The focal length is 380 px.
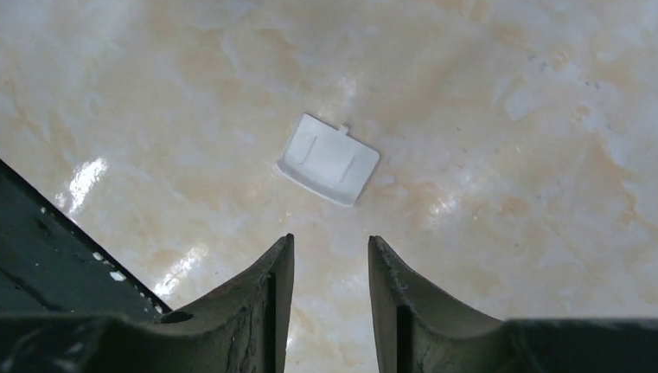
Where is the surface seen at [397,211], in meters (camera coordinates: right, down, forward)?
(0.039, 0.014, 0.212)

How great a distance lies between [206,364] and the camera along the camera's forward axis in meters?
0.049

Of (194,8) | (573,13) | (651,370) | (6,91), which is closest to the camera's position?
(651,370)

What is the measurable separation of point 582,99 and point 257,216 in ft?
0.610

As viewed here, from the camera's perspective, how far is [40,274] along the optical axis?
0.854ft

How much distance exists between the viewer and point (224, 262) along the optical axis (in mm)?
240

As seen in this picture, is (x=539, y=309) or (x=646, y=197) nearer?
(x=646, y=197)

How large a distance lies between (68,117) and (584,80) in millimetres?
286

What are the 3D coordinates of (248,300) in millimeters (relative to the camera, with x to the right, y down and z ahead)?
(-18, 25, 84)

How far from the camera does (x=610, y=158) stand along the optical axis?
18.7 centimetres

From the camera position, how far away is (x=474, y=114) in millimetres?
191

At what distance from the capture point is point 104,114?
0.734 feet

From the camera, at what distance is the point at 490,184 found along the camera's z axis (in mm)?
200

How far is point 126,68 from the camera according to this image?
21.4cm

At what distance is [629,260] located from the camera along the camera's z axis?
0.199 metres

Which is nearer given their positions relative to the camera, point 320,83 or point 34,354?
point 34,354

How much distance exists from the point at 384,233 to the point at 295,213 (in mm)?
54

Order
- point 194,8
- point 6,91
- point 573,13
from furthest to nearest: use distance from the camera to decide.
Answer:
point 6,91, point 194,8, point 573,13

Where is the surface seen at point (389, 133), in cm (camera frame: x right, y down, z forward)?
(3.3, -2.8, 20.1)

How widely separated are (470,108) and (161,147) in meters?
0.176

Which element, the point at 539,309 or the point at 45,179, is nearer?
the point at 539,309

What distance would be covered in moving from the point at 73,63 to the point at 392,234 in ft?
0.682

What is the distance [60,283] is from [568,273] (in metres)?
0.327
